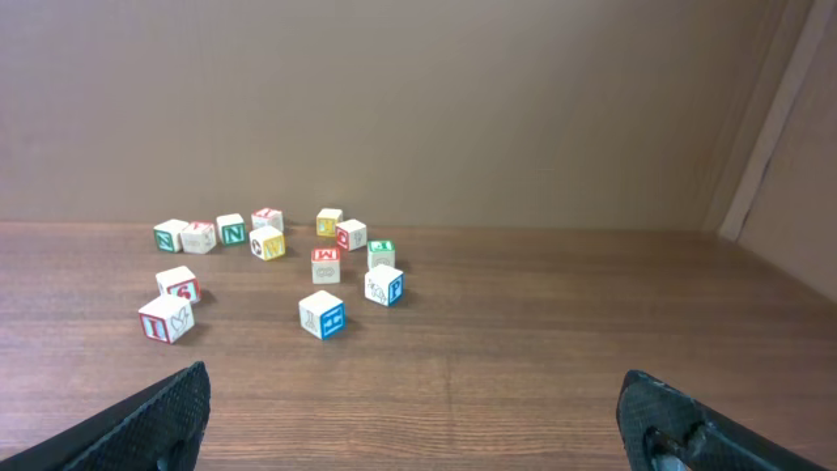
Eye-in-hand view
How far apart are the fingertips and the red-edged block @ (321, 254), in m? about 0.404 m
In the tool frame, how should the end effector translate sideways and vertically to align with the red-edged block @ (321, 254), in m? left by 0.109 m and down by 0.150 m
